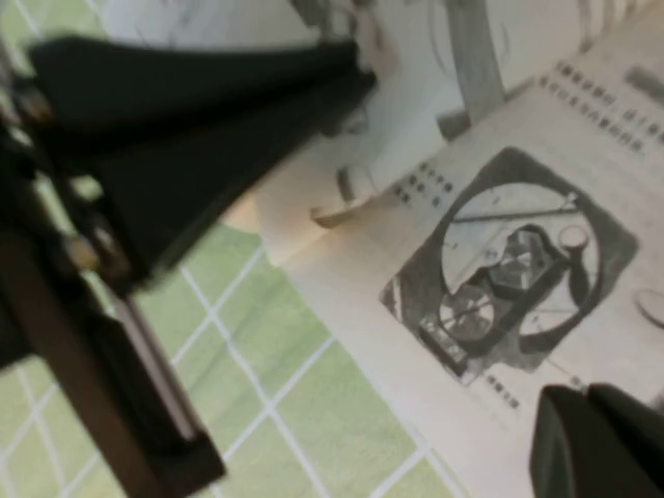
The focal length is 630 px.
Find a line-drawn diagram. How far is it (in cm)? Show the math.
Position in the image: (524, 254)
Opposite edges: (437, 358), (579, 191)
Apparent size = sqrt((579 - 437)**2 + (358 - 191)**2) = 219 px
True size ~ 5.9 cm
Depth = focal length * true size / apparent size = 630 * 5.9 / 219 = 17.0 cm
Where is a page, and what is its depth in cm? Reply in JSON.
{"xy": [501, 277], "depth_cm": 17.3}
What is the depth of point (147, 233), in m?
0.112
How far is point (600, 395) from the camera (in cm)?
10.8
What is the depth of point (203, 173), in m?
0.122
